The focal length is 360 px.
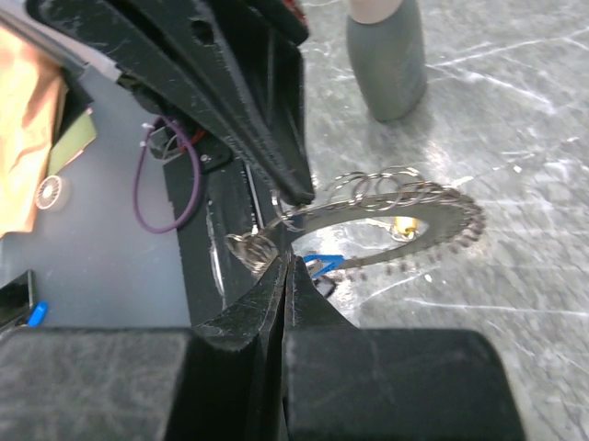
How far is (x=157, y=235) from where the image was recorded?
514 mm

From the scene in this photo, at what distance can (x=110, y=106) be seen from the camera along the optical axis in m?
0.638

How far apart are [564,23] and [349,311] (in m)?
0.388

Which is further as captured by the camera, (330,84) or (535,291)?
(330,84)

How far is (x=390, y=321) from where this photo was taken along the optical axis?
1.211 feet

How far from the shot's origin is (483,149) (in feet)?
1.252

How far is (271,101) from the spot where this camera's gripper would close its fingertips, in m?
0.075

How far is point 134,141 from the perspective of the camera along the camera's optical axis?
0.587 m

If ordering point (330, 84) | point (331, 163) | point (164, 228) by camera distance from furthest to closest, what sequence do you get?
1. point (164, 228)
2. point (330, 84)
3. point (331, 163)

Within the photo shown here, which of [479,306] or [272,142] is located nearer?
[272,142]

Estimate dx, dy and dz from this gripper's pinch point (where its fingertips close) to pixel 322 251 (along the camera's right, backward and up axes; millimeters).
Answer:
(30, -269, -19)

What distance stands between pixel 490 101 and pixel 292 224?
33.6cm

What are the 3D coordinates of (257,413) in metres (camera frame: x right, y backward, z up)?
(-0.008, -0.064, -0.035)

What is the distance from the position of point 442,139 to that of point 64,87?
0.699 m

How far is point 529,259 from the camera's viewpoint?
33.8 cm

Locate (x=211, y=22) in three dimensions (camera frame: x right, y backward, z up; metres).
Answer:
(-0.034, -0.134, 0.073)

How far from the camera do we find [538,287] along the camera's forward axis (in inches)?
12.96

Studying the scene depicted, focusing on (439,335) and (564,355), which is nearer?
(439,335)

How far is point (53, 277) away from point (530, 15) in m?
0.750

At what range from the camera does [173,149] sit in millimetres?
541

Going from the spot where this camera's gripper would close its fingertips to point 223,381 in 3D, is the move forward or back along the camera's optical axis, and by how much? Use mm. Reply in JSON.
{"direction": "back", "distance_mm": 104}

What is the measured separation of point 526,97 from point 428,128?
10.2 cm

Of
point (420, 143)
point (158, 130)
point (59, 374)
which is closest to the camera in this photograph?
point (59, 374)

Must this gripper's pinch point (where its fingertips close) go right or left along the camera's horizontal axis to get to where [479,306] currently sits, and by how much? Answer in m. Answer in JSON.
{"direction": "right", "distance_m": 0.175}

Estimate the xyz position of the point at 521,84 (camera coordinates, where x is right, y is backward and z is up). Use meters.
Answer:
(0.237, -0.385, 0.144)

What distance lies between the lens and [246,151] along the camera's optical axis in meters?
0.158

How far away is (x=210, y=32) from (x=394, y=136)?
32.1 cm
